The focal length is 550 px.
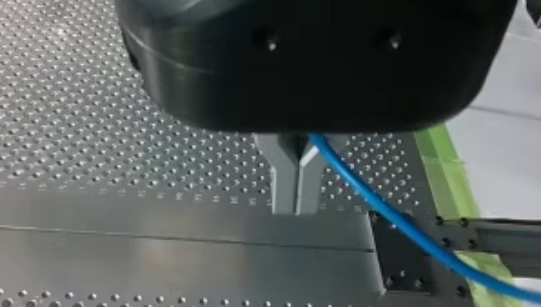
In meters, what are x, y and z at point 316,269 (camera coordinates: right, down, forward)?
(0.047, 0.117, 0.552)

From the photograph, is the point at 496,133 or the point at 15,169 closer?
the point at 15,169

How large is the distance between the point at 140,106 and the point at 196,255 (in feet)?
0.742

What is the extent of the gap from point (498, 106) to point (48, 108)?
23.99 inches

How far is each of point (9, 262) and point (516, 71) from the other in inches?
30.33

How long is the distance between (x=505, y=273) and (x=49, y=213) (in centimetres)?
47.8

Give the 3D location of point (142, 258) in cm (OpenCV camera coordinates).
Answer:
(-12.4, 10.2, 52.6)

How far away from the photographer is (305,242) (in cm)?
57.3

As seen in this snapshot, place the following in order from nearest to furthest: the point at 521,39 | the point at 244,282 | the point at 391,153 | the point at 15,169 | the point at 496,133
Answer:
the point at 244,282, the point at 15,169, the point at 391,153, the point at 496,133, the point at 521,39

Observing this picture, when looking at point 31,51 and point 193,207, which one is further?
point 31,51

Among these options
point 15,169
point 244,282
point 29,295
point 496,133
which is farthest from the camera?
point 496,133

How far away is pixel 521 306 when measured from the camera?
561mm

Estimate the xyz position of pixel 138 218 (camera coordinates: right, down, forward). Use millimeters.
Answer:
(-135, 67, 558)

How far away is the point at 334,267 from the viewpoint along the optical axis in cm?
55.8

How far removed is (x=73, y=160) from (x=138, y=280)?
6.65 inches

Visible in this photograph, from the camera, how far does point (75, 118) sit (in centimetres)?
64.3

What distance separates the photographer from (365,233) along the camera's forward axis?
594 millimetres

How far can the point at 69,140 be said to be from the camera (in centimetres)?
61.7

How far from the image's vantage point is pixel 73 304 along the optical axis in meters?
0.483

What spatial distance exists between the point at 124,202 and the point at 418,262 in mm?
313

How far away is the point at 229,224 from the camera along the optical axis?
1.880 feet

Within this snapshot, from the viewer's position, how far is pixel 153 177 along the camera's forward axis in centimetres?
60.0

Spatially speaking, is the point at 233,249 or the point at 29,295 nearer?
the point at 29,295
